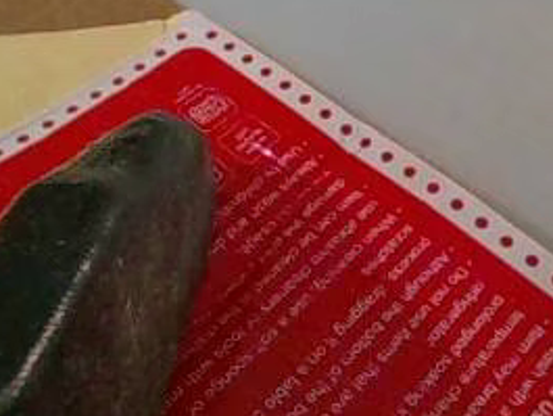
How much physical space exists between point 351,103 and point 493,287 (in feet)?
0.123

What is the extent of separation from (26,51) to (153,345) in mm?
71

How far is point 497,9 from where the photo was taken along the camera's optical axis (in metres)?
0.143

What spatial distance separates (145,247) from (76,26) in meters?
0.069

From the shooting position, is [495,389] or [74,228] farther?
[495,389]

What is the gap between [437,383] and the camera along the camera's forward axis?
0.334ft

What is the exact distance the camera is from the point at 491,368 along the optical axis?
10.3 centimetres

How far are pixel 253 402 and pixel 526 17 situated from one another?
0.082m

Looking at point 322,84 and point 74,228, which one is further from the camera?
point 322,84

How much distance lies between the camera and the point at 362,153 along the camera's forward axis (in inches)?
4.80

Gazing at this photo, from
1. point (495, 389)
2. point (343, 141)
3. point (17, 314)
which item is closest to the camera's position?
point (17, 314)

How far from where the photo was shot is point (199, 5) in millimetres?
141

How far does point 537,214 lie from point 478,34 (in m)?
0.036

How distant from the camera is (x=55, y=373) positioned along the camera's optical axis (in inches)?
2.58

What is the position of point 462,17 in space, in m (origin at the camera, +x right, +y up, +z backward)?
(0.031, 0.033, -0.141)

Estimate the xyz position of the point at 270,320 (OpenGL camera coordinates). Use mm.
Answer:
(-1, -13, -107)

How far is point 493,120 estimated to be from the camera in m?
0.129

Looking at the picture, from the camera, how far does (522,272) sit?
110mm

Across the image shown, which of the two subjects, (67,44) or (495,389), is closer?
(495,389)

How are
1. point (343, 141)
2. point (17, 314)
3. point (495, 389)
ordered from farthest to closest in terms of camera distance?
point (343, 141) → point (495, 389) → point (17, 314)

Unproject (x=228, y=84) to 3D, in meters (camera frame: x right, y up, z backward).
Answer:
(-0.007, 0.019, -0.129)

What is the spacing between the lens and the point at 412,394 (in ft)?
0.332
